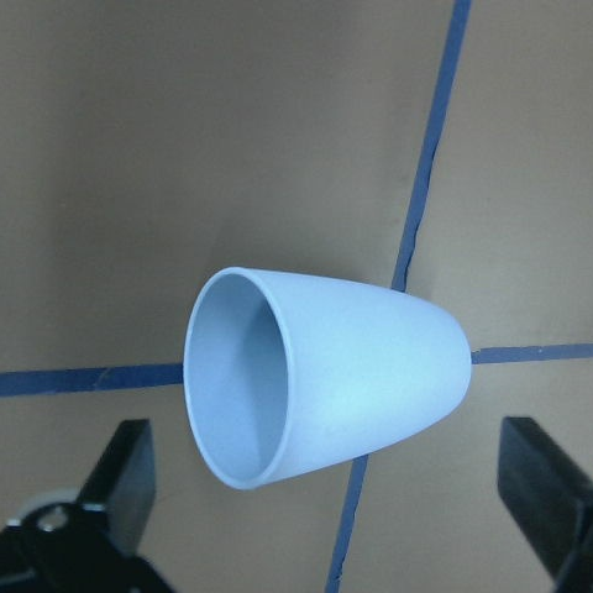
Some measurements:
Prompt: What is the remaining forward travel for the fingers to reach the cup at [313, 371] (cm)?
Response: 2.6 cm

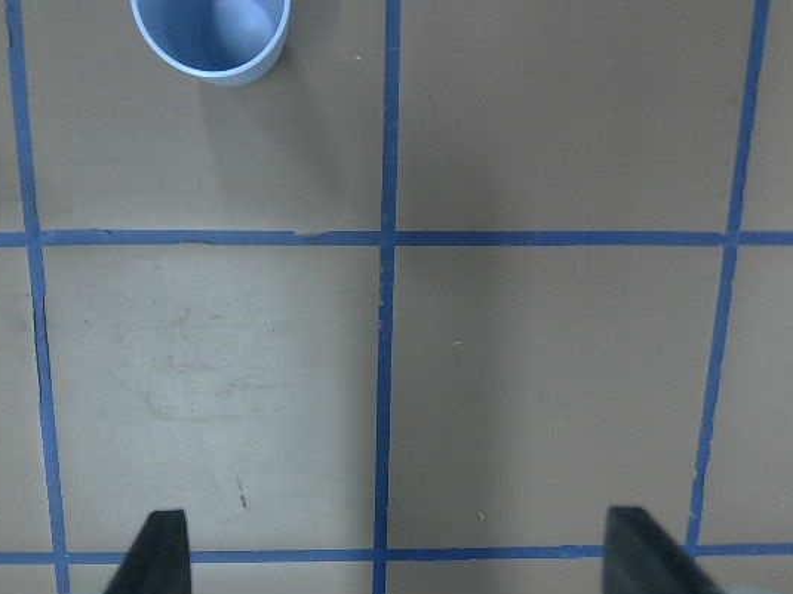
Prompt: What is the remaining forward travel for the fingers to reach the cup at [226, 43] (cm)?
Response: 32.4 cm

